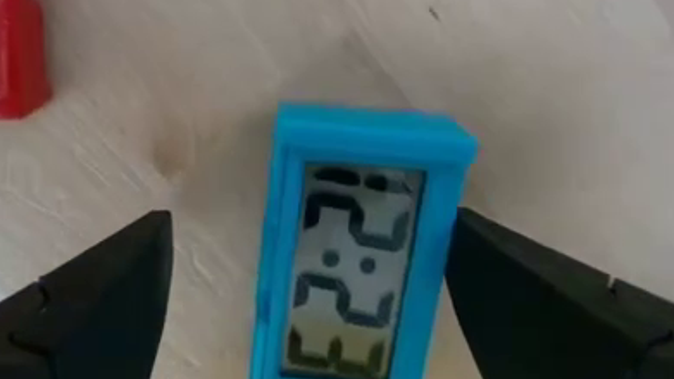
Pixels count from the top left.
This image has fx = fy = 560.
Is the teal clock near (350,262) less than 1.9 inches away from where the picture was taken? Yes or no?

no

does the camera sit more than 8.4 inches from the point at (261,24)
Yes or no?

no

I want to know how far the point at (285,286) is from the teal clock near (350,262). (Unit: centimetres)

about 1.3 centimetres

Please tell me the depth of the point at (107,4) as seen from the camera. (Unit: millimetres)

about 97 millimetres

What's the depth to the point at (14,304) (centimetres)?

about 6.5 centimetres

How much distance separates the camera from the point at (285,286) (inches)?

about 4.3 inches

